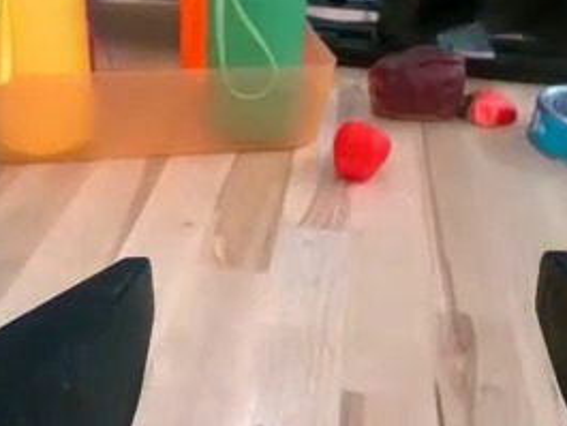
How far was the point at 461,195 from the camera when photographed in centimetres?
47.4

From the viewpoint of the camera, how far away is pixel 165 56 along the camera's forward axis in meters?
0.64

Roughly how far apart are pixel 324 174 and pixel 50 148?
18.8 cm

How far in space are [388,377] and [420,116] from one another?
0.932 feet

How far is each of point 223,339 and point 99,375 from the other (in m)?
0.27

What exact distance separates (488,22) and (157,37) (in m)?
0.49

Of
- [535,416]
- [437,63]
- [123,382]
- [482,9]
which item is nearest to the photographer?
[123,382]

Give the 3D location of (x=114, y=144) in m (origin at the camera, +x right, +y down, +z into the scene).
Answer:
(-0.118, -0.048, 0.487)

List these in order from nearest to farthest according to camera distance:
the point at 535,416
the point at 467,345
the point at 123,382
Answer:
the point at 123,382 → the point at 535,416 → the point at 467,345

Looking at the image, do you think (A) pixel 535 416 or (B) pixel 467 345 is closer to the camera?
(A) pixel 535 416

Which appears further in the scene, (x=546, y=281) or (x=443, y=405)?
(x=443, y=405)

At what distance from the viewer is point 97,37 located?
671 millimetres

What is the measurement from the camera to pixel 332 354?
0.34 m

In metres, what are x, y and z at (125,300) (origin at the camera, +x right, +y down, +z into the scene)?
(-0.021, 0.011, 0.093)

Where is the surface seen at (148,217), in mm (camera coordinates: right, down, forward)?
(-83, 2, 435)

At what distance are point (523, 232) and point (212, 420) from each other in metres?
0.24

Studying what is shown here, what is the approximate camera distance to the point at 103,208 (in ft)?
1.44

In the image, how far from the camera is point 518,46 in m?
0.68

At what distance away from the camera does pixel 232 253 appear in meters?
0.41

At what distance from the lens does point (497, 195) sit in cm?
47.6

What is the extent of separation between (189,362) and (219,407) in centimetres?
3.1

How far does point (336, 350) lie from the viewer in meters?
0.35

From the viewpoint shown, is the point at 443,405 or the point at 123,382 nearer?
the point at 123,382
